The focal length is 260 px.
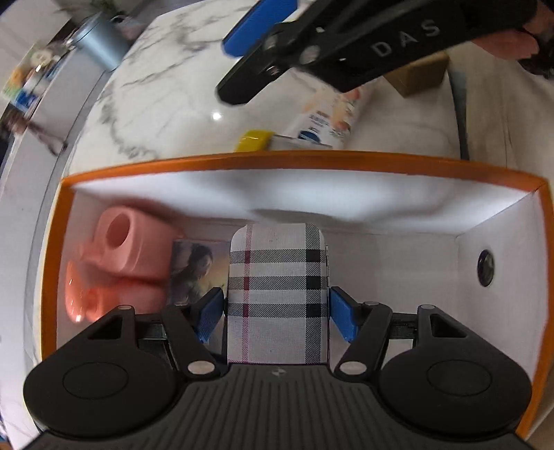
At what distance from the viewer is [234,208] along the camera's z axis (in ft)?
0.56

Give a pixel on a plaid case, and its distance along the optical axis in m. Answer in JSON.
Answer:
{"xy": [277, 277], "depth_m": 0.129}

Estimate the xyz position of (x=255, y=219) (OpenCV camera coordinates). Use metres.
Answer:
(-0.017, -0.008, 0.192)

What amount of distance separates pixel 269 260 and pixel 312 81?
0.670 feet

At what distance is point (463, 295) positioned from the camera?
14.5 cm

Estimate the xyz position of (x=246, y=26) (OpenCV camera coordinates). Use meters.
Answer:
(-0.020, -0.131, 0.126)

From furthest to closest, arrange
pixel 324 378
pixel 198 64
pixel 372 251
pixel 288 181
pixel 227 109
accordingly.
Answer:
pixel 198 64
pixel 227 109
pixel 372 251
pixel 288 181
pixel 324 378

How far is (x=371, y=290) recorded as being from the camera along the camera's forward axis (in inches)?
6.92

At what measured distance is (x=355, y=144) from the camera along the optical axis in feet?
0.69

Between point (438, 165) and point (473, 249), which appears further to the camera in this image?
point (473, 249)

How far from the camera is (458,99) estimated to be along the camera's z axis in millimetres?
194

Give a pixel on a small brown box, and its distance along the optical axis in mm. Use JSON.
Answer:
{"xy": [419, 74], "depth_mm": 180}

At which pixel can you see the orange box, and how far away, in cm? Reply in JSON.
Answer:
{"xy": [242, 160], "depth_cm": 10.0}

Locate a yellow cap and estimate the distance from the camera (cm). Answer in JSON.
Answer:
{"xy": [255, 140], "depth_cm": 17.6}

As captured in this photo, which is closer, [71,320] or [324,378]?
[324,378]

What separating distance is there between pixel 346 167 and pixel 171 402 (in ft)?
0.30

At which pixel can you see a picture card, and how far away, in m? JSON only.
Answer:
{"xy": [194, 267], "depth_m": 0.191}

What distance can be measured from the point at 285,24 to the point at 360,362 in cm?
10.3

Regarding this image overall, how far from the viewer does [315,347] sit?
0.372 feet

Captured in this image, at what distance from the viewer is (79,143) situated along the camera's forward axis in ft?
1.11

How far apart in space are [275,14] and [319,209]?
0.13 metres

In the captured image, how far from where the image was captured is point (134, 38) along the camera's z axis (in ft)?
3.75
